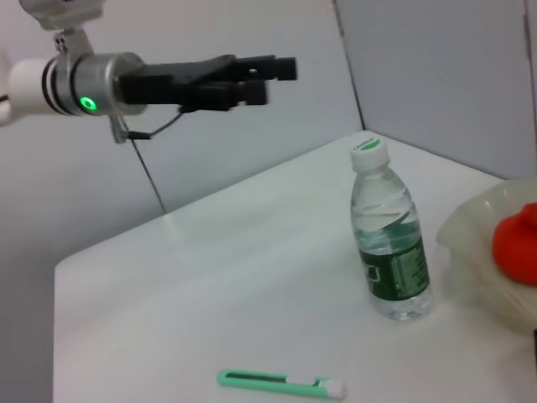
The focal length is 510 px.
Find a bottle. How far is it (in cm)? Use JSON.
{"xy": [384, 222], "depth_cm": 44.2}
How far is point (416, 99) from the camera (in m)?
0.767
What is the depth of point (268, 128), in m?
0.904
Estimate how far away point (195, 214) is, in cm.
84.0
